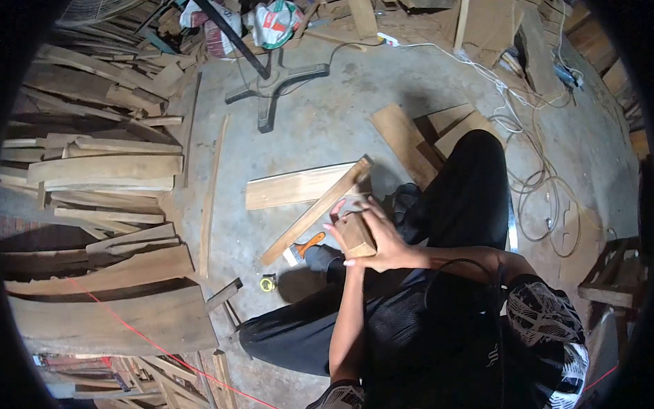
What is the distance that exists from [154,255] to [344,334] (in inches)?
39.24

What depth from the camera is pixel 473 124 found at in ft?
2.190

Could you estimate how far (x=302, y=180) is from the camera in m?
0.858

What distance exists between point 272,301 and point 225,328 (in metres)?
0.369

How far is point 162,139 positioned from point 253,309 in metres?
1.143

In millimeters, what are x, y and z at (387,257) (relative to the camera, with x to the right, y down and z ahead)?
(112, 98, 378)

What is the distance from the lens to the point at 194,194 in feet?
3.326

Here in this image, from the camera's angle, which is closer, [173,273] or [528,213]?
[528,213]

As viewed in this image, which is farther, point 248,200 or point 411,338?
point 248,200

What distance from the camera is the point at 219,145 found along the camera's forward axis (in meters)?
1.022

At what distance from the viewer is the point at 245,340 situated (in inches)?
18.53

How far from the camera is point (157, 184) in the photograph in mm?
953

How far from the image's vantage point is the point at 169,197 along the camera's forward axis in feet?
3.565

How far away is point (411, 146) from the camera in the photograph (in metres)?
0.762

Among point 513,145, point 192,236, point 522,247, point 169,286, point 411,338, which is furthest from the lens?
point 192,236

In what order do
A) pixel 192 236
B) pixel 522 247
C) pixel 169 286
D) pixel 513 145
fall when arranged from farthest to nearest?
1. pixel 192 236
2. pixel 169 286
3. pixel 513 145
4. pixel 522 247

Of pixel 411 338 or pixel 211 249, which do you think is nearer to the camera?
pixel 411 338

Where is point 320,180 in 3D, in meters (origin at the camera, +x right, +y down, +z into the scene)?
(-0.025, -0.093, 0.842)

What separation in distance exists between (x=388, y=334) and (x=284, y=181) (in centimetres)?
69.3

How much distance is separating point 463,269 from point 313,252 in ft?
1.866

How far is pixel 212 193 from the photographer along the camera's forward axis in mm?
982

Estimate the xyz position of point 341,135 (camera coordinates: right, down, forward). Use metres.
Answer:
(0.058, -0.287, 0.866)

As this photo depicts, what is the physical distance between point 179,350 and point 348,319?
0.907 meters
